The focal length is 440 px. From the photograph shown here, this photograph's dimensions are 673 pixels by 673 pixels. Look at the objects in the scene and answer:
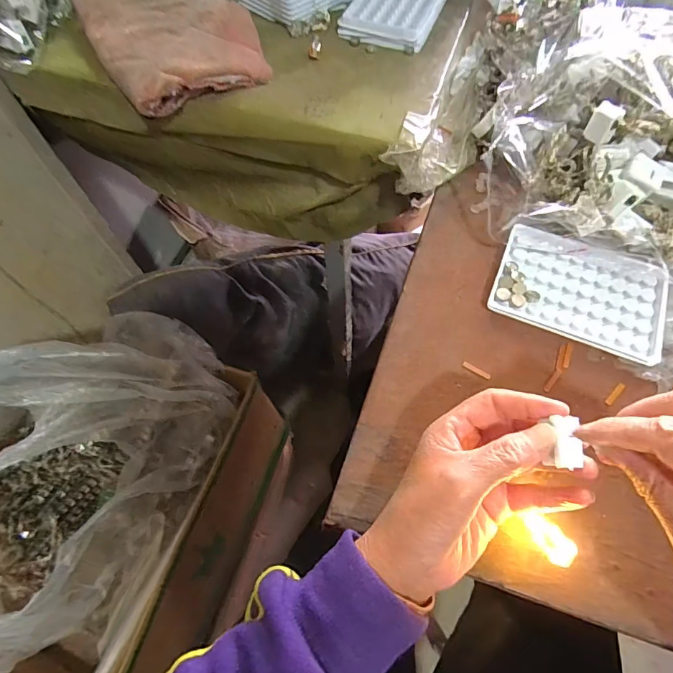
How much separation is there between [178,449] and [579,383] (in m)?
0.463

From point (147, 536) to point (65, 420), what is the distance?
157 millimetres

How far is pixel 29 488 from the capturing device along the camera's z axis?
56.7 centimetres

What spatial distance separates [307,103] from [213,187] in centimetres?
17.6

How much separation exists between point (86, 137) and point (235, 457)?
0.427 m

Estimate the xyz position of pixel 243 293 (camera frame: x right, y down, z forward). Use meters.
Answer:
(-0.159, -0.076, 0.769)

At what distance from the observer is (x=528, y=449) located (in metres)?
0.228

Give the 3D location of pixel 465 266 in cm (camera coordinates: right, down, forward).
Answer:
(11.1, -6.0, 37.3)

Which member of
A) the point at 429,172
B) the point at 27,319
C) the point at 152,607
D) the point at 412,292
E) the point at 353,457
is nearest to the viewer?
the point at 353,457

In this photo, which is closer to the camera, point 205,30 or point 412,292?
point 412,292

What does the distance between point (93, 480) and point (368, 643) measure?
47.6cm

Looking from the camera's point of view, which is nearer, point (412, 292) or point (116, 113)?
point (412, 292)

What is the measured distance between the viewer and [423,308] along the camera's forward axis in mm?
352

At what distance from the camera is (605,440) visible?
20.5cm

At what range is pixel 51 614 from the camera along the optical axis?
0.399 meters

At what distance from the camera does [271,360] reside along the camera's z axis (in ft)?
2.818

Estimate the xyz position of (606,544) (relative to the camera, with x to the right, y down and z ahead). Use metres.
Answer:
(0.169, 0.130, 0.271)

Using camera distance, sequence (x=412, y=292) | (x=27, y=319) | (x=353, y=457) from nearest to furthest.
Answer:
(x=353, y=457) → (x=412, y=292) → (x=27, y=319)

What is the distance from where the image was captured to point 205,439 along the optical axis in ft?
1.866

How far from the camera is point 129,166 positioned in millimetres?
561

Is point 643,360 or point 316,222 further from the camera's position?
point 316,222

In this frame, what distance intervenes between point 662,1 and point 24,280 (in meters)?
0.782

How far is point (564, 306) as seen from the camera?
13.56 inches
